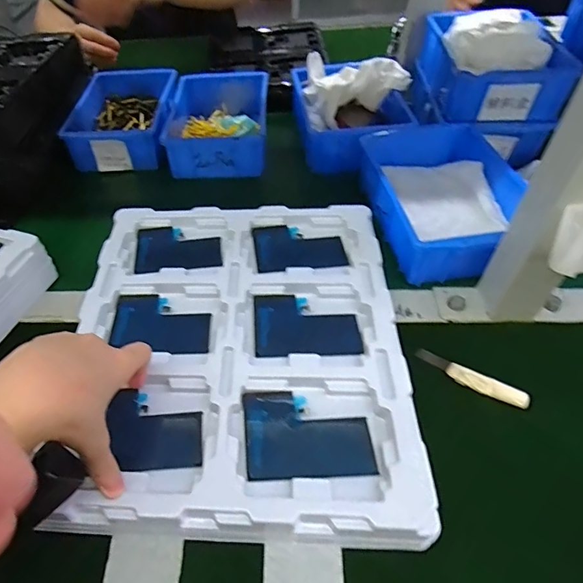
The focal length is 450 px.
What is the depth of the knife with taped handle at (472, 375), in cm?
37.4
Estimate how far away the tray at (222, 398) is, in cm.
40.4
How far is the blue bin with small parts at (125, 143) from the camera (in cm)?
68.9
